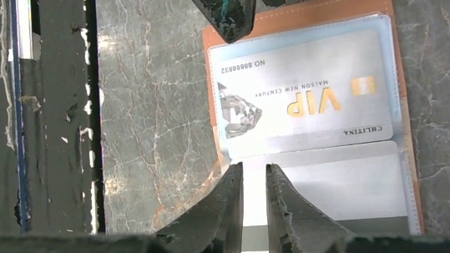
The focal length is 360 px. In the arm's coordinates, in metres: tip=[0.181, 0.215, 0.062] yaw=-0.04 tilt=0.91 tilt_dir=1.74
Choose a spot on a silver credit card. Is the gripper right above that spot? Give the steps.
Silver credit card: pixel (302, 100)
Going straight down, the gripper lands at: (279, 160)
Error right in the image ≈ 0.015 m
Error up in the image ≈ 0.032 m
Image right, in the arm's axes = (cos(yaw), sin(yaw)) = (cos(-0.04), sin(-0.04)) = (0.999, -0.040)
Image up, in the arm's axes = (-sin(yaw), cos(yaw)) = (0.040, 0.999)
Move = error right × image right + error up × image up = 0.015 × (0.999, -0.040) + 0.032 × (0.040, 0.999) = (0.016, 0.031) m
Goal = tip + move = (0.181, 0.215) + (0.016, 0.031) = (0.197, 0.246) m
Length of the move = √(0.016² + 0.031²) = 0.035 m
Lined up (within 0.02 m)? 0.035 ≥ 0.02, so no
